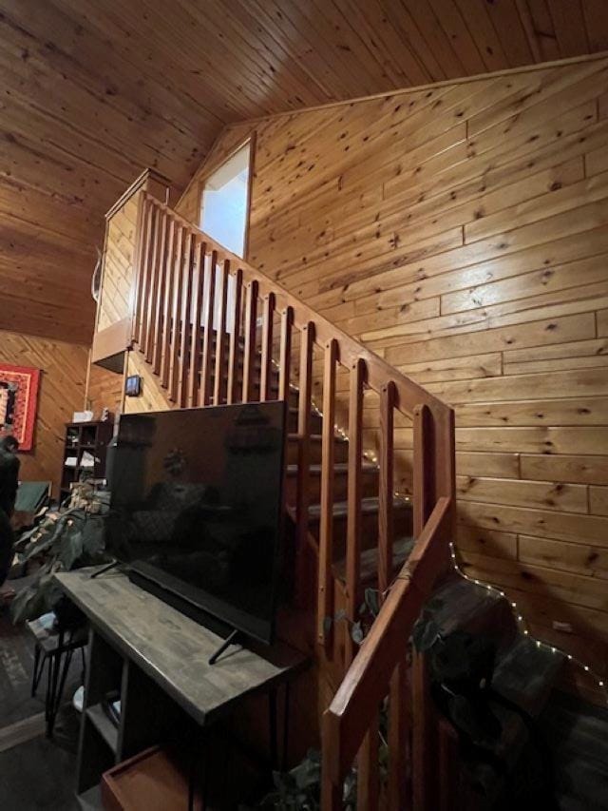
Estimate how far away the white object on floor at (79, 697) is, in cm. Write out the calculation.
Opposite edges: (81, 685), (79, 713)
True span ≈ 14.1 cm
Apparent span = √((81 - 79)² + (713 - 685)²) = 28 px
Focal length ≈ 390 px
Distance = focal length × true span / apparent span = 390 × 14.1 / 28 = 196.4 cm
